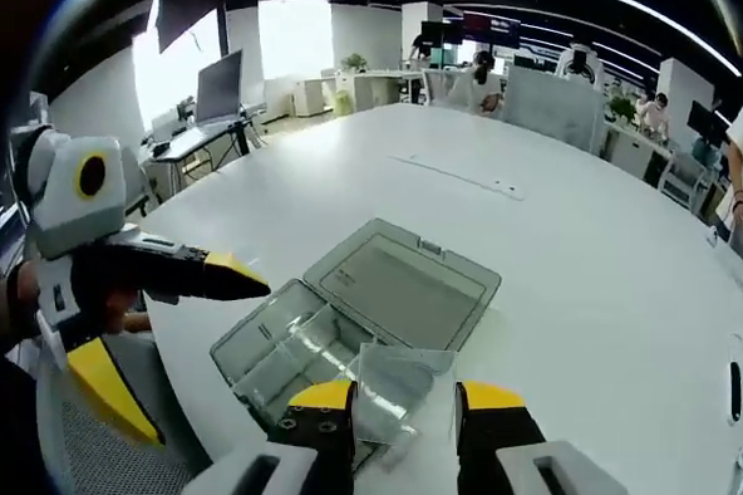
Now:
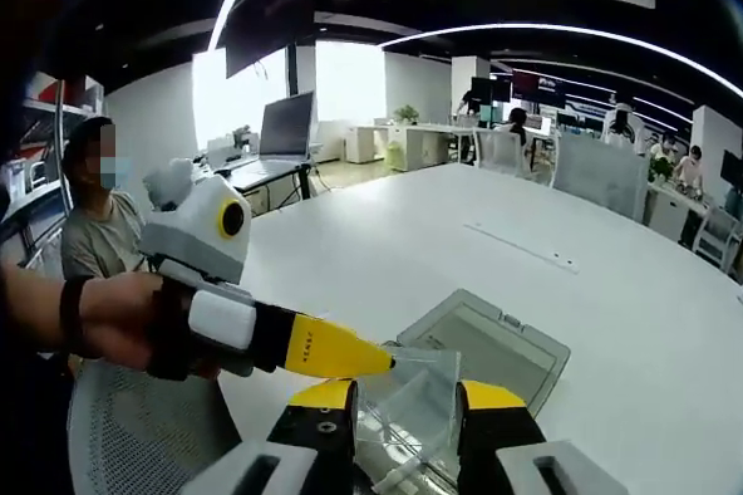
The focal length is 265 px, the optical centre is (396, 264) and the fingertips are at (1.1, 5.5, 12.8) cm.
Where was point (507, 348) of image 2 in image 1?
[432, 279]
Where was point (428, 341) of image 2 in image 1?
[338, 276]
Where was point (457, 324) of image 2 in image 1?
[374, 256]
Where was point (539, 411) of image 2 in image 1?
[463, 342]
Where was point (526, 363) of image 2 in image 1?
[453, 294]
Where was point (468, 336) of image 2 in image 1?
[386, 268]
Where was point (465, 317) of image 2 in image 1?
[385, 248]
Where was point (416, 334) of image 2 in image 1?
[324, 271]
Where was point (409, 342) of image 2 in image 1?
[317, 279]
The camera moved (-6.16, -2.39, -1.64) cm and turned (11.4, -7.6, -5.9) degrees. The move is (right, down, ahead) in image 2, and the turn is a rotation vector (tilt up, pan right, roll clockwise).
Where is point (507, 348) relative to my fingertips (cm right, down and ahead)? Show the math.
Same point in image 1: (432, 279)
Lens distortion: too large to triangulate
Depth ~ 26.4 cm
Right of the camera ~ 12.3 cm
Down from the camera ~ 9.3 cm
From the fingertips = (right, down, depth) - fingertips = (12.3, 9.3, 26.4) - (1.1, 5.5, 12.8) = (11.2, 3.8, 13.6) cm
Would the fingertips close on that exact spot? no
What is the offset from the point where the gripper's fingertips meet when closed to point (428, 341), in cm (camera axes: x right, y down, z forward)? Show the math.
Same point in image 1: (338, 276)
Lens distortion: small
With the camera's turn undone = (338, 276) rotated by (-11.4, 7.6, 5.9) degrees = (369, 325)
Parallax in x = 369 - 428 = -59 px
Pixels from centre = 369 - 396 = -27 px
Depth = (focal length * move right - pixels from centre * move ahead) / parallax = (265 * (-6.16) - (-27) * (-1.64)) / (-59) = (-1632.4 - 44.28) / (-59) = -1676.68 / (-59) = 28.4 cm
Right of the camera ~ 3.5 cm
Down from the camera ~ 8.5 cm
From the fingertips = (right, down, depth) - fingertips = (3.5, 8.5, 28.4) - (1.1, 5.5, 12.8) = (2.4, 3.0, 15.6) cm
Would the fingertips close on that exact spot? no
